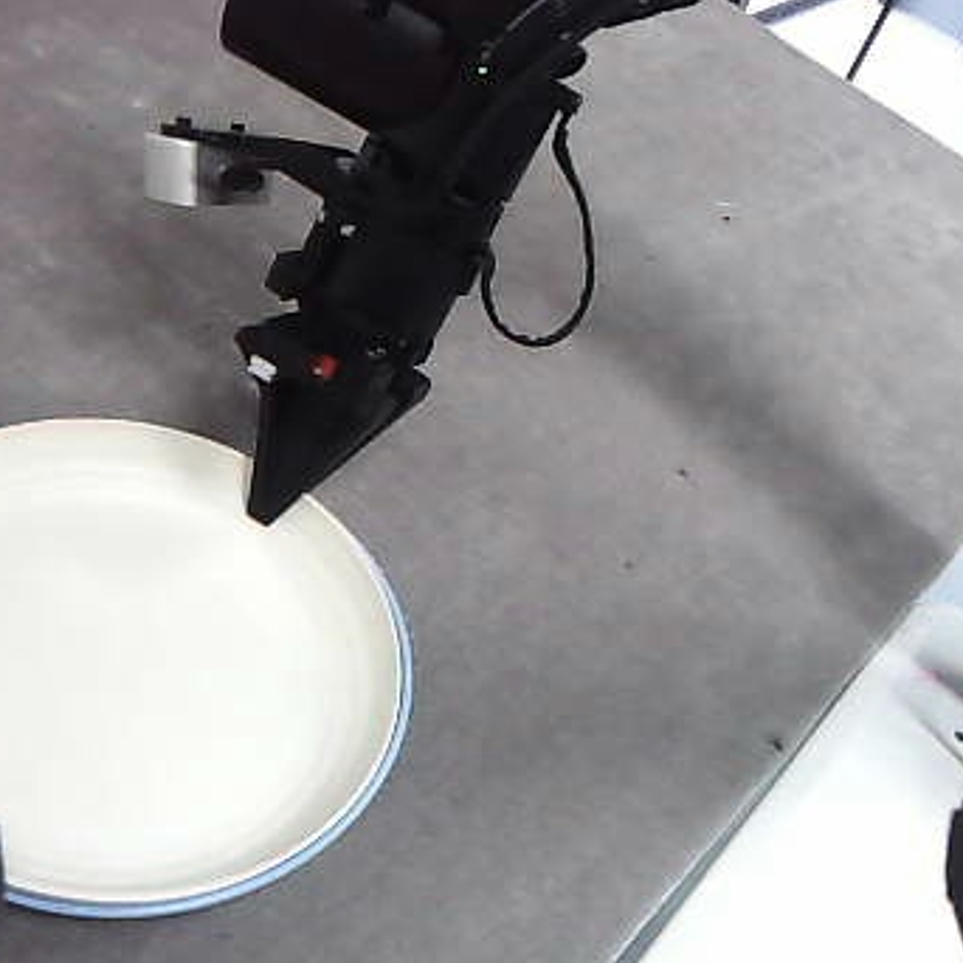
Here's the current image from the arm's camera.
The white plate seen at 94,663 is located thirty-eight centimetres from the end effector's fingertips.
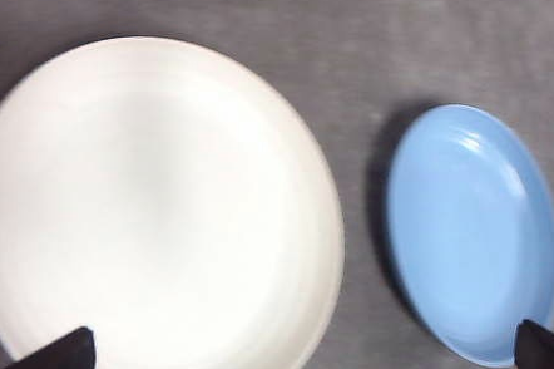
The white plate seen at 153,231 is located twenty-one centimetres from the end effector's fingertips.
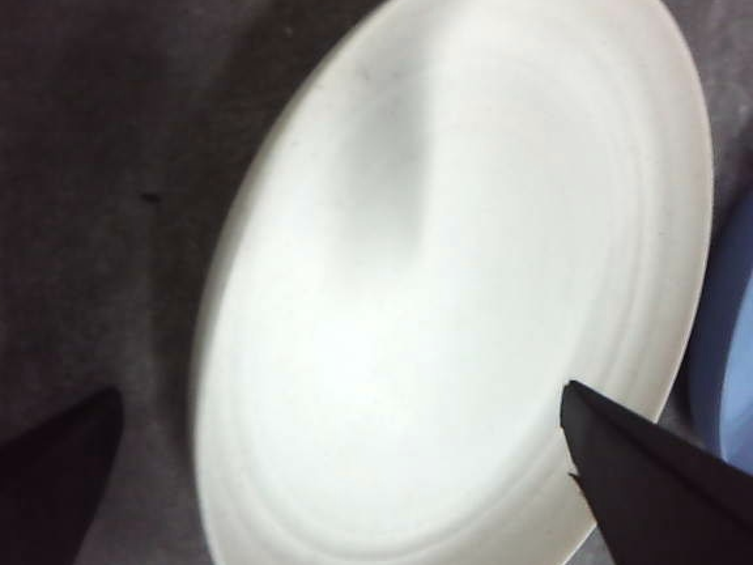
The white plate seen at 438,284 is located seven centimetres from the end effector's fingertips.
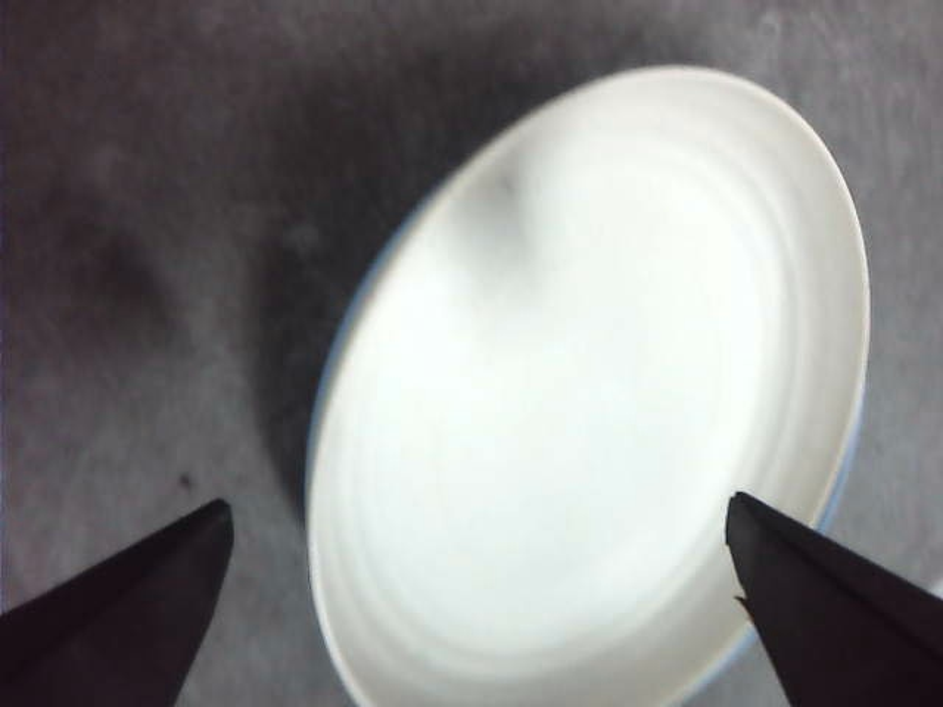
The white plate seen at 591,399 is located nine centimetres from the end effector's fingertips.
